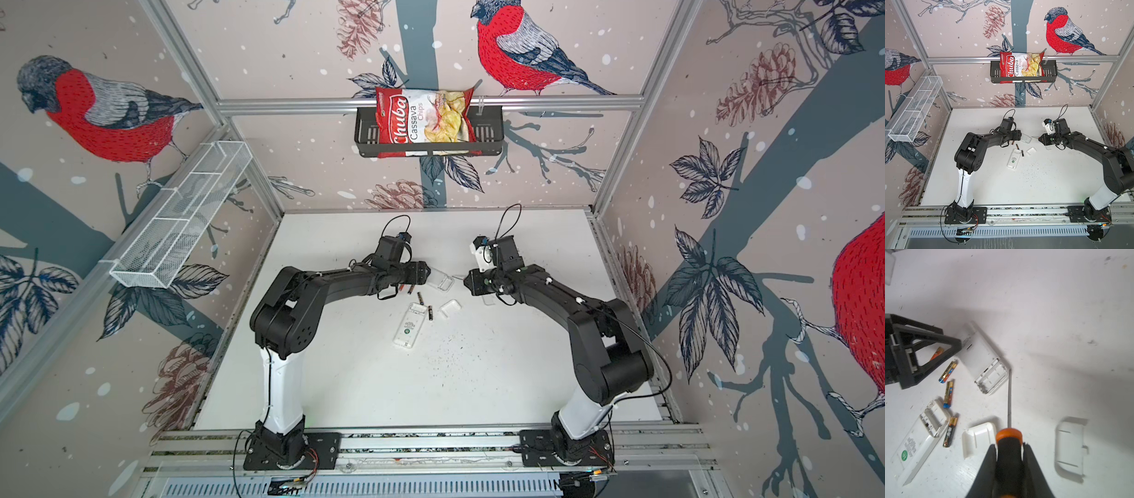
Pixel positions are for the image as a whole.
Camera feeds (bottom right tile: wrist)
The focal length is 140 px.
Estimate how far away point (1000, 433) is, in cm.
9.0
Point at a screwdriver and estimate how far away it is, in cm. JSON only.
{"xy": [1009, 435], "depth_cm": 8.8}
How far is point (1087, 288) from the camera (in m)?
0.20
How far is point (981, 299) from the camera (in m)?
0.28
